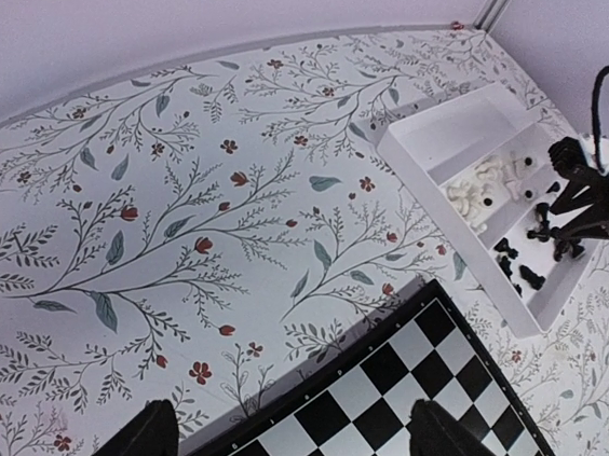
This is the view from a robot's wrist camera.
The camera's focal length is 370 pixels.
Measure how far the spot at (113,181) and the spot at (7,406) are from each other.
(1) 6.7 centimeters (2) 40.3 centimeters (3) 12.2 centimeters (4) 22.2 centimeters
(4) 22.2 centimeters
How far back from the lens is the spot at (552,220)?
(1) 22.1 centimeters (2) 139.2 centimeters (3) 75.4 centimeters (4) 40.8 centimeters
(4) 40.8 centimeters
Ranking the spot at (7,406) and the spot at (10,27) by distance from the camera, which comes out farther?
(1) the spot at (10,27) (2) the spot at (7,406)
(1) the spot at (10,27)
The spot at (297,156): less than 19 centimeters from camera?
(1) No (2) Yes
(1) No
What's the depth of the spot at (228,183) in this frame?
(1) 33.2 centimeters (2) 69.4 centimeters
(1) 33.2 centimeters
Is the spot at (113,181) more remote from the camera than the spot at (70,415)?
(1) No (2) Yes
(2) Yes
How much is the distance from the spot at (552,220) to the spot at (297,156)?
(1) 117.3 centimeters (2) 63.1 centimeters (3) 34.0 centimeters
(3) 34.0 centimeters
